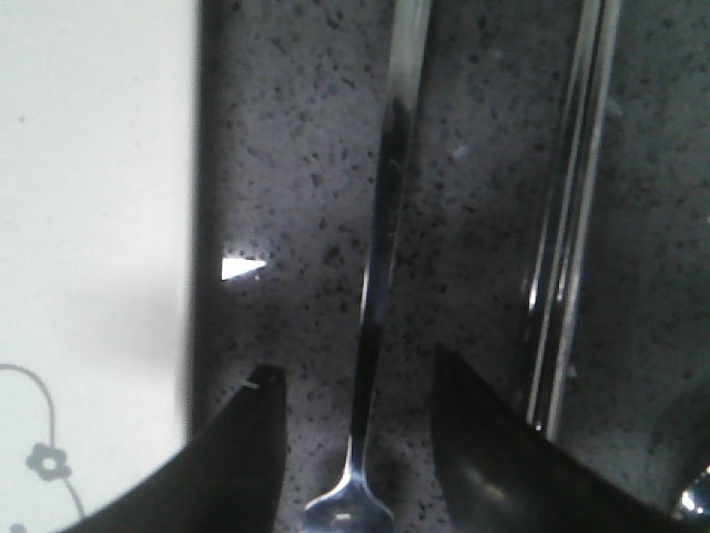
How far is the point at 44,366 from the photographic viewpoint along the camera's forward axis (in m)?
0.146

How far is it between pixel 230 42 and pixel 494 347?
10.2 centimetres

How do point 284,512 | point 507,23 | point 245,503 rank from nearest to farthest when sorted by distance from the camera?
point 245,503, point 507,23, point 284,512

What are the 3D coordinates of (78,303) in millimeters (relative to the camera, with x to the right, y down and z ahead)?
(-71, 13, 143)

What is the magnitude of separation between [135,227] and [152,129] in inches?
0.98

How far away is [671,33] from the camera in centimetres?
13.2

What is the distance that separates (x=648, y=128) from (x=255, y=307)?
109 millimetres

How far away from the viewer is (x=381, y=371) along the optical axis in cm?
14.7

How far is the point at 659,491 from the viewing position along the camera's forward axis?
6.00 inches

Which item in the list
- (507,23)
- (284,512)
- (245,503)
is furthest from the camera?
(284,512)

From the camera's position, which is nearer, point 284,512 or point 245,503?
point 245,503

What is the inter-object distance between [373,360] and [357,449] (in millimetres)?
25

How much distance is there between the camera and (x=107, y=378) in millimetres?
147

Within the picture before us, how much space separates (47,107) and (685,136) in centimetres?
15.7

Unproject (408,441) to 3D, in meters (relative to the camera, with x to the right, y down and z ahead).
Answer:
(0.016, 0.051, 0.151)

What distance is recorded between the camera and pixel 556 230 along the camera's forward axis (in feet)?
0.460

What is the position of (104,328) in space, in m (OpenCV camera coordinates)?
(-0.065, 0.020, 0.144)

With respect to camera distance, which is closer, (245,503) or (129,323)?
(245,503)

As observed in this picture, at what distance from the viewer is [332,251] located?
0.465ft

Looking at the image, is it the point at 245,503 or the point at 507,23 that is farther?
the point at 507,23

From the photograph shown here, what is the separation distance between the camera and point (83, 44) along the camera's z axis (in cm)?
13.2

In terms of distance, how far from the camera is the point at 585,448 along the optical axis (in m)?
0.150

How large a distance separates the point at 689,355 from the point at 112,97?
162 mm
